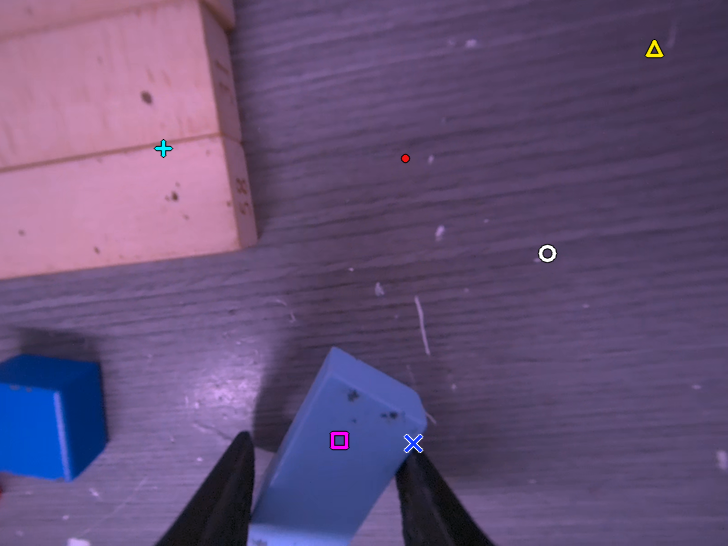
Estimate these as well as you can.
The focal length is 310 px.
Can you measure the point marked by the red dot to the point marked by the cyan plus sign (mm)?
about 56 mm

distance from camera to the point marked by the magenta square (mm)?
about 76 mm

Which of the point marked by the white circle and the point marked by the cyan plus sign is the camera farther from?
the point marked by the white circle

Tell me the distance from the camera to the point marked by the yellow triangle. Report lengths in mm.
about 73 mm

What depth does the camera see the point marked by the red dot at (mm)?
about 78 mm

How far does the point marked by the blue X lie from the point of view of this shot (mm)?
about 78 mm

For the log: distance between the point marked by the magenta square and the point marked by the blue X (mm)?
about 19 mm

